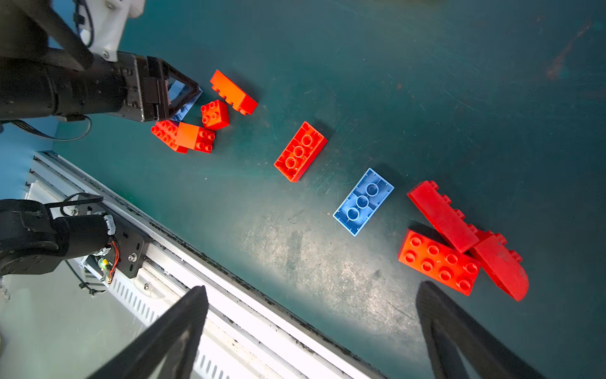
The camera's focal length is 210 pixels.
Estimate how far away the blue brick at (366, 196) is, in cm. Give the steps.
Actual size ≈ 6.5 cm
Edge pixels: (343, 225), (382, 177)
Apparent size = √((382 - 343)² + (225 - 177)²) = 62 px
Depth = focal length · actual size / apparent size = 210 · 6.5 / 62 = 22.0 cm
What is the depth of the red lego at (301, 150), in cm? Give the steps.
Actual size ≈ 6.4 cm
Edge pixels: (284, 175), (316, 130)
Apparent size = √((316 - 284)² + (175 - 130)²) = 55 px
Depth = focal length · actual size / apparent size = 210 · 6.4 / 55 = 24.4 cm
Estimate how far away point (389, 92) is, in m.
0.25
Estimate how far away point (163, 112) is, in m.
0.27
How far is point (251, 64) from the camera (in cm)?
31.3
